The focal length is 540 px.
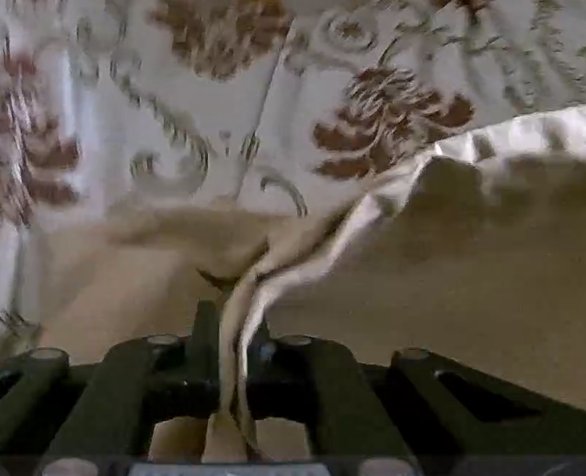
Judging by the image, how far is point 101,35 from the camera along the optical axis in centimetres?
46.2

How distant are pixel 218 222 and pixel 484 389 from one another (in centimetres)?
26.9

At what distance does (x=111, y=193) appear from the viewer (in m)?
0.376

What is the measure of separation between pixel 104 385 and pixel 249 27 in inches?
20.30

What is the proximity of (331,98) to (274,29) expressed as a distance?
131 mm

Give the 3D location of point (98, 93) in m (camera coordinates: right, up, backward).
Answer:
(-0.165, 0.122, -0.428)

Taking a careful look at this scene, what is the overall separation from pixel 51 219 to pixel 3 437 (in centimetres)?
31.1

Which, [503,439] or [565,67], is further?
[565,67]

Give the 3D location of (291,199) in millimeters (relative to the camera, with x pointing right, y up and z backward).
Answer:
(-1, 27, -387)

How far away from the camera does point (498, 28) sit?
52.4cm

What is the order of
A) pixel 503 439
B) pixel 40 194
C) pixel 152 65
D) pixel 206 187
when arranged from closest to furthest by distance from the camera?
pixel 503 439 < pixel 40 194 < pixel 206 187 < pixel 152 65

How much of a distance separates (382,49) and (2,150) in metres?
0.374

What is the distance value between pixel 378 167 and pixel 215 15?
0.268 meters

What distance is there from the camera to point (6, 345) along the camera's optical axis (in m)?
0.257

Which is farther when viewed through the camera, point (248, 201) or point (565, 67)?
point (565, 67)

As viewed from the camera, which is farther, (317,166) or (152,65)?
(152,65)

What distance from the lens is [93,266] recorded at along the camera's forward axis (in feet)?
1.018

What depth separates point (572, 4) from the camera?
51.7 centimetres

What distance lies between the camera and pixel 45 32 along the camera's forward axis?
41.5 centimetres

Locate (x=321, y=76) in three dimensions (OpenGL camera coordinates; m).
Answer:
(0.028, 0.150, -0.491)

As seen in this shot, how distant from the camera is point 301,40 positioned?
0.530 meters

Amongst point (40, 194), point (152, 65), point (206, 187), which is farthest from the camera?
point (152, 65)

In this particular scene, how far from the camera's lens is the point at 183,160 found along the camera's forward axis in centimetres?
41.2
